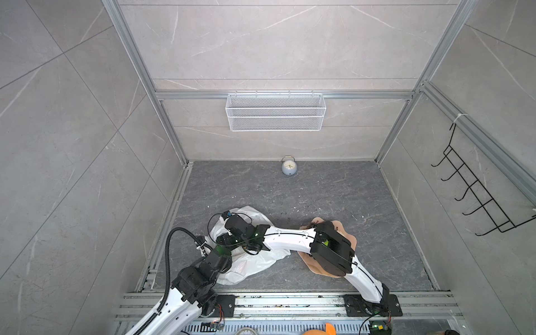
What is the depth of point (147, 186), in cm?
90.5
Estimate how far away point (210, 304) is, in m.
0.65
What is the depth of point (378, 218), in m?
0.99
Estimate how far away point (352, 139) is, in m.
1.15
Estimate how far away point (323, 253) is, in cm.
51.6
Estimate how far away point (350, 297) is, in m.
0.77
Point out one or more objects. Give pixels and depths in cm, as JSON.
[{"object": "aluminium base rail", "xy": [237, 314], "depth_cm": 74.1}]
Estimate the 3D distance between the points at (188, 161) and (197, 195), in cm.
28.8
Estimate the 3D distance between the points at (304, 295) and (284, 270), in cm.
11.8
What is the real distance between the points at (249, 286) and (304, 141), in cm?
78.1
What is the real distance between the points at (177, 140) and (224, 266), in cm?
80.6
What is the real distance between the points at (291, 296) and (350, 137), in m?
0.86
